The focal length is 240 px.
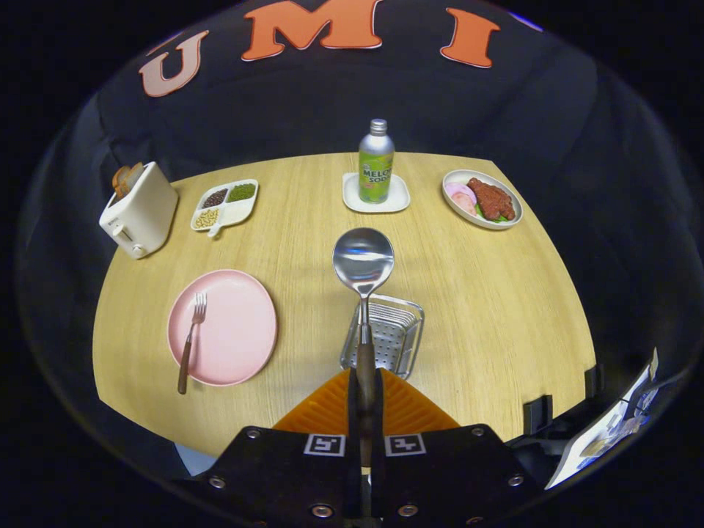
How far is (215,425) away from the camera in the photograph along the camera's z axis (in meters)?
0.245

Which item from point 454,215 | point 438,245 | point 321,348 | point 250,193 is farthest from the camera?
point 250,193

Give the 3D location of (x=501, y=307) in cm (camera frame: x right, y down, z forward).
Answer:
(24.8, 8.1, 33.7)

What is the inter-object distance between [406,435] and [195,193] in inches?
29.03

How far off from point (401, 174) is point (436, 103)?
285 mm

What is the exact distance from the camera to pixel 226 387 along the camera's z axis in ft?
0.935

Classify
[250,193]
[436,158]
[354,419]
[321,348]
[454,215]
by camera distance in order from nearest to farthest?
[354,419] < [321,348] < [454,215] < [250,193] < [436,158]

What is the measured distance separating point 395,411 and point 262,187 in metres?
0.585

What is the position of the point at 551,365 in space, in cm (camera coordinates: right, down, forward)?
(34.1, 19.8, 26.9)

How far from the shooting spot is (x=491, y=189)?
1.495 feet

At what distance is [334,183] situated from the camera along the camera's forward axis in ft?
1.714

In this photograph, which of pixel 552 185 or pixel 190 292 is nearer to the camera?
pixel 190 292

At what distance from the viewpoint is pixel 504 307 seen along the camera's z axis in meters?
0.337

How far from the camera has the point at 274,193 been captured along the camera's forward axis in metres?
0.515

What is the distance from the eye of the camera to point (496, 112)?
1.517 ft

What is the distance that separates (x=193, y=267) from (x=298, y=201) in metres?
0.272

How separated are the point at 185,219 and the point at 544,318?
0.821 metres

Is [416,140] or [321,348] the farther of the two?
[416,140]

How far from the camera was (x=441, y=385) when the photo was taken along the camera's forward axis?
283 millimetres

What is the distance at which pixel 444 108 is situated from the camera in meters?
0.491

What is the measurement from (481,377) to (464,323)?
10.4 cm

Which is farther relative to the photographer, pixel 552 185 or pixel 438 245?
pixel 552 185

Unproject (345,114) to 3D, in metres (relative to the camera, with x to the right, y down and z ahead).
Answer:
(-0.025, -0.473, 0.538)
